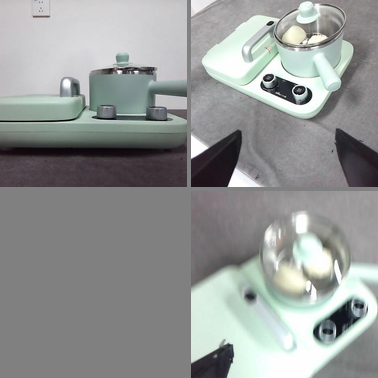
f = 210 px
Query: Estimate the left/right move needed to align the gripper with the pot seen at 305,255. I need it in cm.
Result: Left: 1.3 cm.
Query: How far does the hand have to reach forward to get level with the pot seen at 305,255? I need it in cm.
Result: 22.7 cm.
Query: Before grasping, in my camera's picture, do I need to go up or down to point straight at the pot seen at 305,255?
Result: Up.
